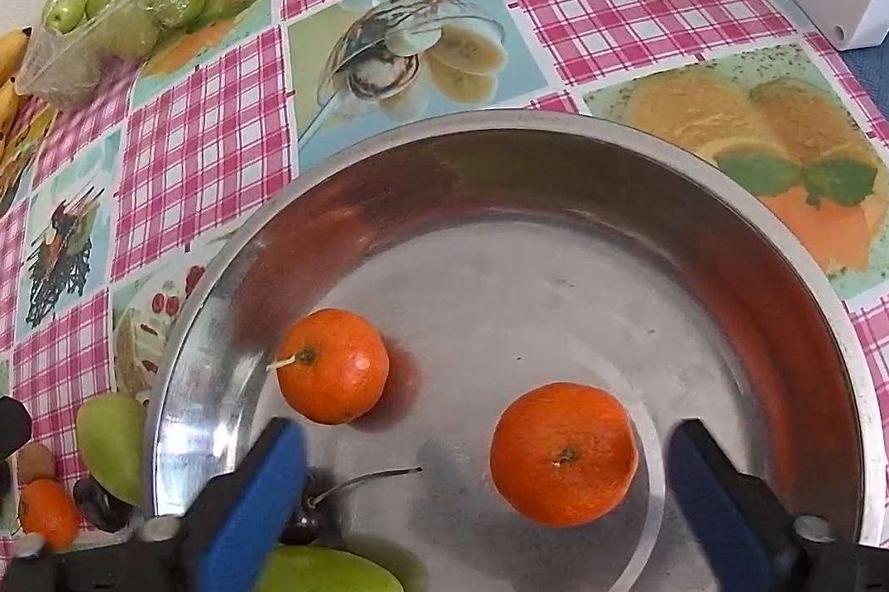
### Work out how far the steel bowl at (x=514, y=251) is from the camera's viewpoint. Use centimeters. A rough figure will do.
17

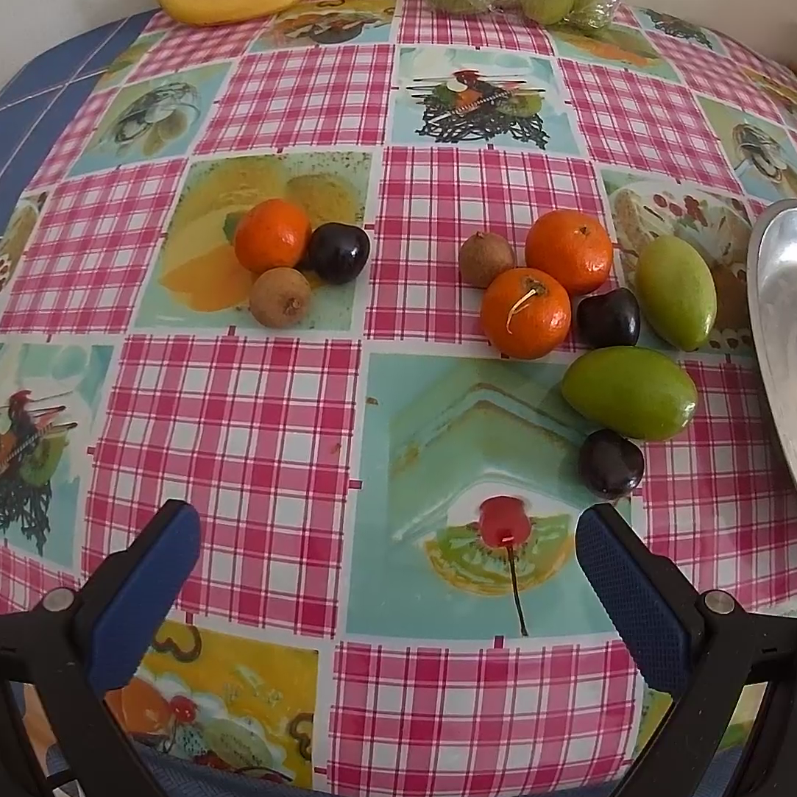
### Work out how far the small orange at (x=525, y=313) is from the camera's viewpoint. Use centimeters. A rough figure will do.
16

